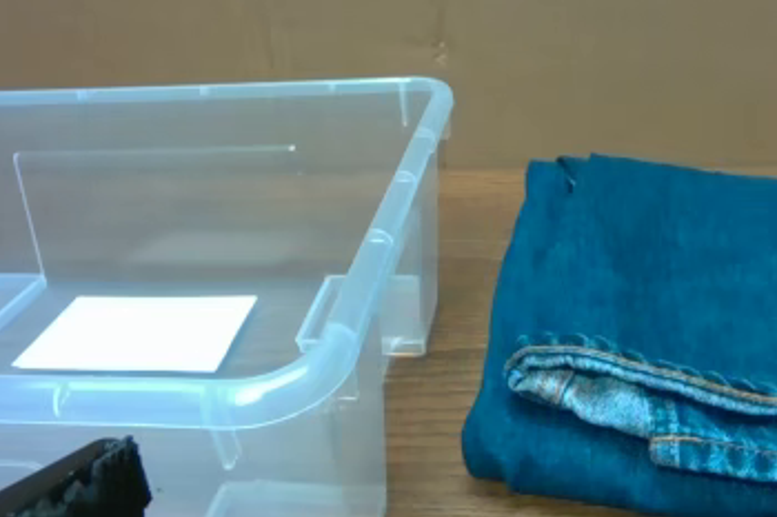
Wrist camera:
With respect to the gripper tips, the lateral displacement of the container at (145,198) is 22 centimetres to the left.
In this image, the cloth at (747,322) sits on the gripper's right.
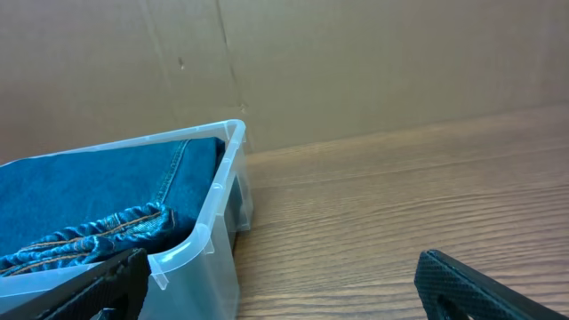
With respect to the gripper tips, the lateral displacement of the container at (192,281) is 6 centimetres to the left.
In this image, the jeans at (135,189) sit on the gripper's left.
